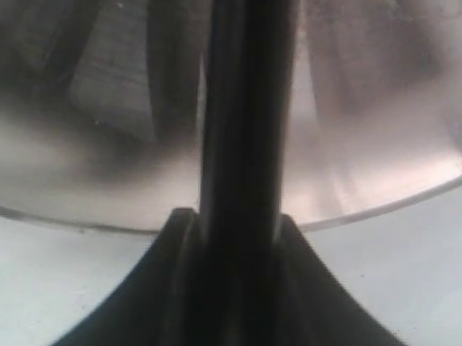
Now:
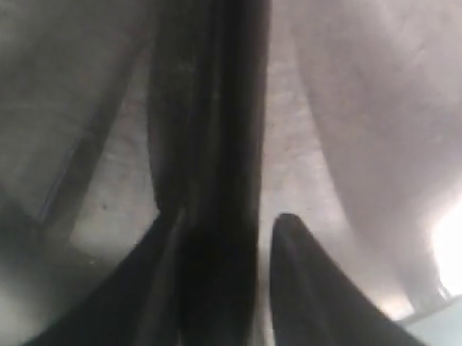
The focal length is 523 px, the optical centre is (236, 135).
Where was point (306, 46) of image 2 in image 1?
out of view
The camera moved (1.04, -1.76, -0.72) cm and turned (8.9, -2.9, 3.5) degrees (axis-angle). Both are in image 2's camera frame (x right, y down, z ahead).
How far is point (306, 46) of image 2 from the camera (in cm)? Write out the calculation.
Match in image 1: out of view, so can't triangulate
Depth by eye: about 11.8 cm
